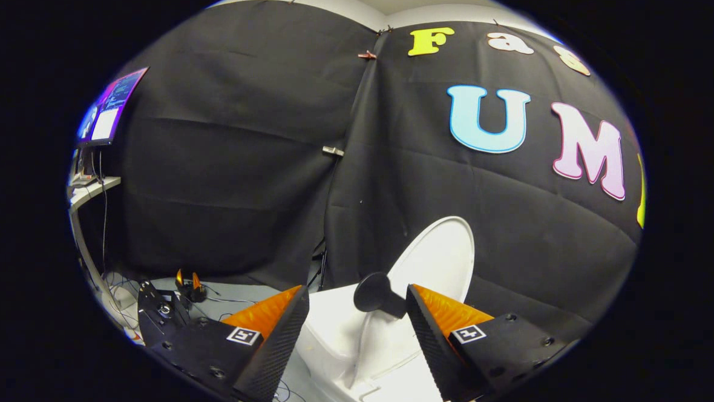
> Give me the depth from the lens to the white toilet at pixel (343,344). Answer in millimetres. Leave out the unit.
235
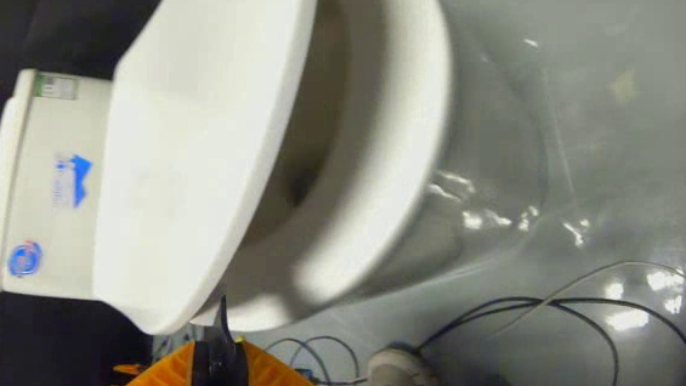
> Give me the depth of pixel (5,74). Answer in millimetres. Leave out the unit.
635
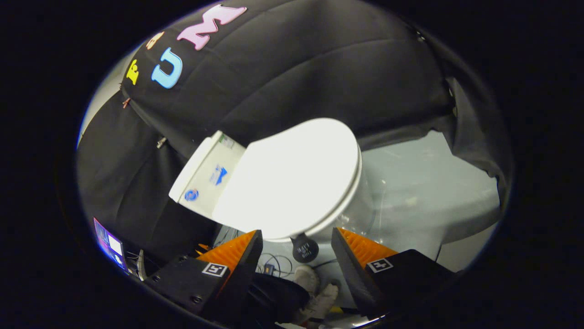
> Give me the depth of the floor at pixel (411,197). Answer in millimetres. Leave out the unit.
420
